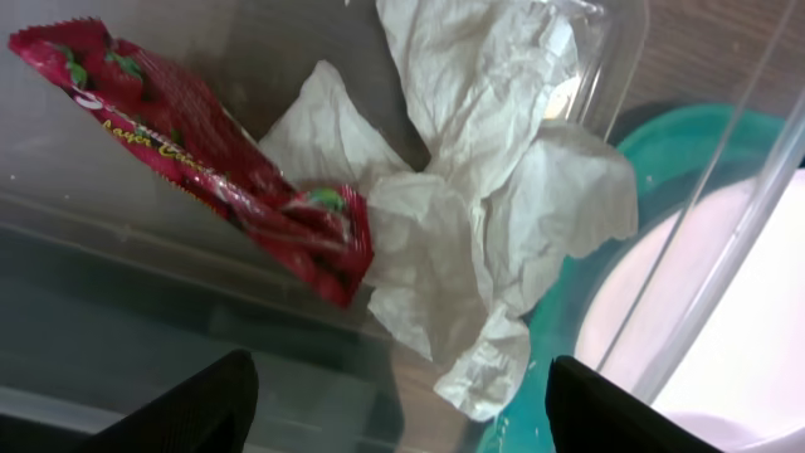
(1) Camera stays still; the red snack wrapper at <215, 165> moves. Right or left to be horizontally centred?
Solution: right
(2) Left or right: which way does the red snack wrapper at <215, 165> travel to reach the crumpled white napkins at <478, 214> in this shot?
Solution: right
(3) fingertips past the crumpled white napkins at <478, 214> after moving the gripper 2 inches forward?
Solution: nope
